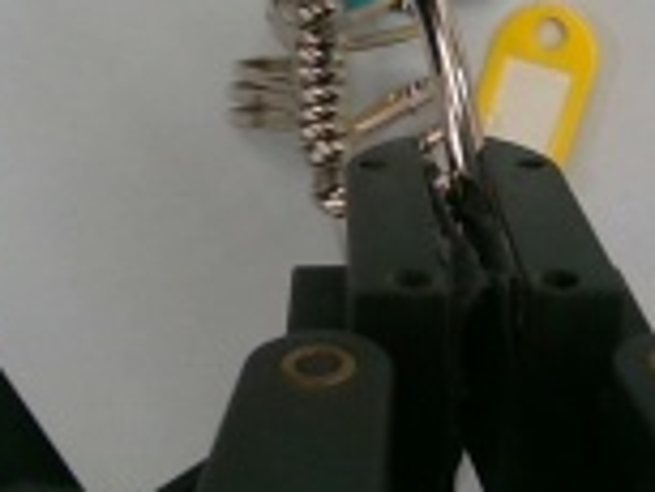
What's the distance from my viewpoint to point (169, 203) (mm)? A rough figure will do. Roughly 215 millimeters.
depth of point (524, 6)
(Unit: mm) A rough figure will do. Roughly 183 millimeters.
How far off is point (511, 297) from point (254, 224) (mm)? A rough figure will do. Roughly 133 millimeters.
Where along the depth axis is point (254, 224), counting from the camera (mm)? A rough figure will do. Roughly 211 millimeters.
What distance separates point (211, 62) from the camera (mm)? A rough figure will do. Roughly 205 millimeters.
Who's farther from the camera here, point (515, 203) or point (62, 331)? Point (62, 331).
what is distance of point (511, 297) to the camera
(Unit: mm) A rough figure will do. Roughly 83 millimeters.
